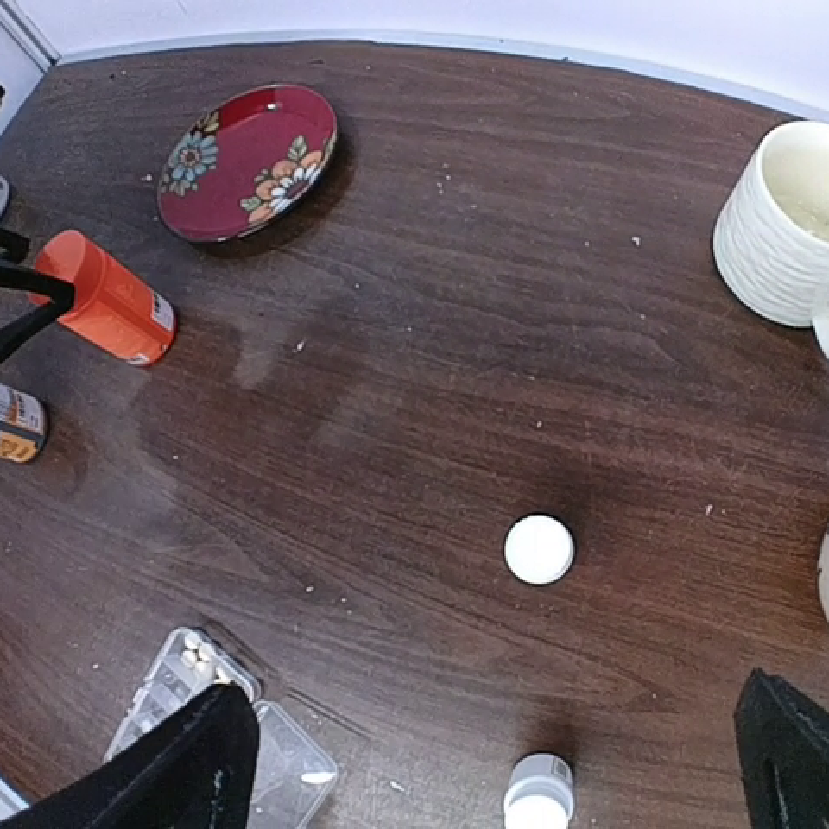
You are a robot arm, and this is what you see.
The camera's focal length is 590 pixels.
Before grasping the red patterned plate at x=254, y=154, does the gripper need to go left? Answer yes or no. Yes.
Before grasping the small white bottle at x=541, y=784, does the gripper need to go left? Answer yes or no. No.
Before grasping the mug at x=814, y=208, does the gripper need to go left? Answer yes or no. No.
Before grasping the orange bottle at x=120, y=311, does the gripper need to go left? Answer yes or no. Yes.
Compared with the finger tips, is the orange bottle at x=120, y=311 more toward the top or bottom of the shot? Top.
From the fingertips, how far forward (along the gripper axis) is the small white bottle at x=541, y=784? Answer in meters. 0.082 meters.
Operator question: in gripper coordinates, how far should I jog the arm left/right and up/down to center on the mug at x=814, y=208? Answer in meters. Right by 0.196 meters, then up by 0.078 meters.
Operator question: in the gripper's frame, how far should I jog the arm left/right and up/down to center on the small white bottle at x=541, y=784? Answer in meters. Right by 0.023 meters, then down by 0.166 meters.
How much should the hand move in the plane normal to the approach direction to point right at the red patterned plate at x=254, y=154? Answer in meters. Left by 0.186 meters, then up by 0.108 meters.
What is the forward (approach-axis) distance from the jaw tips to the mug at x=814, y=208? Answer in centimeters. 26.5 centimeters.
